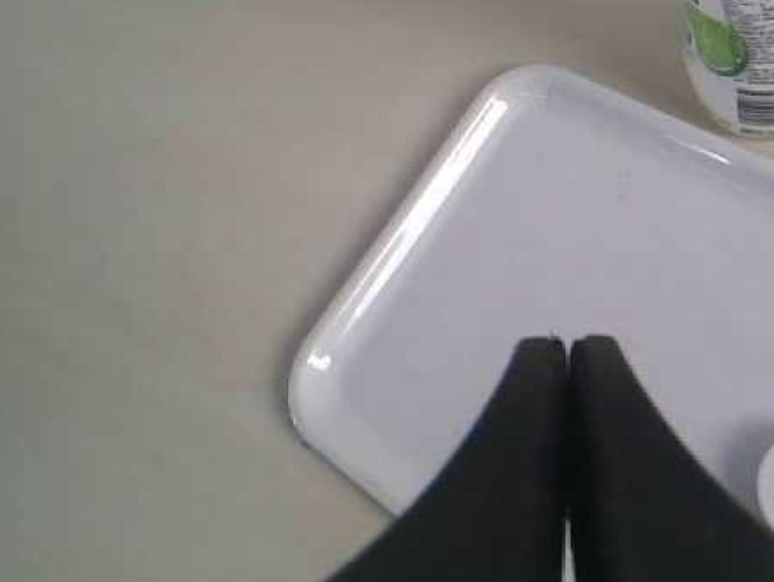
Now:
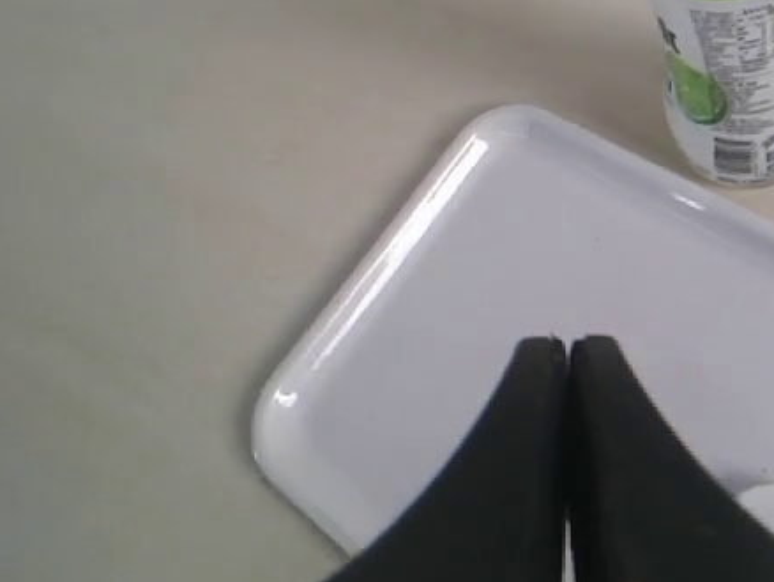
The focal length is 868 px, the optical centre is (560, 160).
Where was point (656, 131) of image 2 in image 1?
[677, 85]
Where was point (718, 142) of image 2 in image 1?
[741, 93]
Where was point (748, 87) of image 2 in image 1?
[770, 35]
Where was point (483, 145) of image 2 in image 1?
[502, 106]
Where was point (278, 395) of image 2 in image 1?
[312, 359]
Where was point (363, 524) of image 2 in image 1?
[401, 482]
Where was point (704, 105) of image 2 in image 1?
[725, 56]
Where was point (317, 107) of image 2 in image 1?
[336, 74]
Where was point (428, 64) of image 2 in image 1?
[445, 26]
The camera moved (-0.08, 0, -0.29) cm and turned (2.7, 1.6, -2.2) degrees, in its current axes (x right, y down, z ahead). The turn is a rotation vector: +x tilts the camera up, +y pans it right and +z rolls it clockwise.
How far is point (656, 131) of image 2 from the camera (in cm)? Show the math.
In image 1: (677, 85)
Lens distortion: small
Corrected for the turn = (677, 85) rotated by (-2.7, -1.6, 2.2) degrees = (654, 130)
Disparity in x = 654 - 656 = -2 px, too small to triangulate
Depth: about 40.9 cm
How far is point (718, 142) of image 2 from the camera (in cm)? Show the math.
In image 1: (741, 93)
Lens distortion: small
Corrected for the turn = (741, 93) rotated by (-2.7, -1.6, 2.2) degrees = (717, 141)
Disparity in x = 717 - 718 = -1 px, too small to triangulate
Depth: about 35.4 cm
